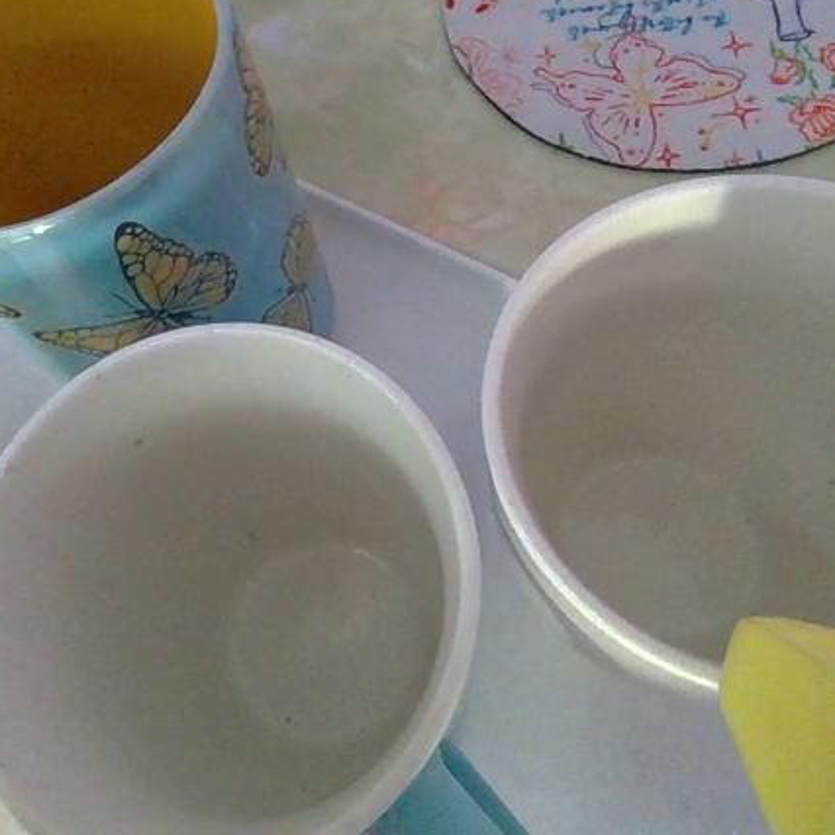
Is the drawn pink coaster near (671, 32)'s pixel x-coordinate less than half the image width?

no

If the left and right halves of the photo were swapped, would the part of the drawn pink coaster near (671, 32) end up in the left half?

yes

